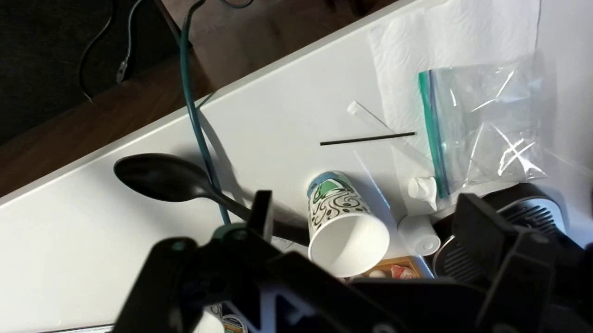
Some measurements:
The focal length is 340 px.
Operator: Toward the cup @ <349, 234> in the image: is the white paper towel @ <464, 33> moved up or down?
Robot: Down.
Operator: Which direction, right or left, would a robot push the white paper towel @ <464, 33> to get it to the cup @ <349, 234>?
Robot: Left.
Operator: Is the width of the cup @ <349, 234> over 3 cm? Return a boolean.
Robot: True
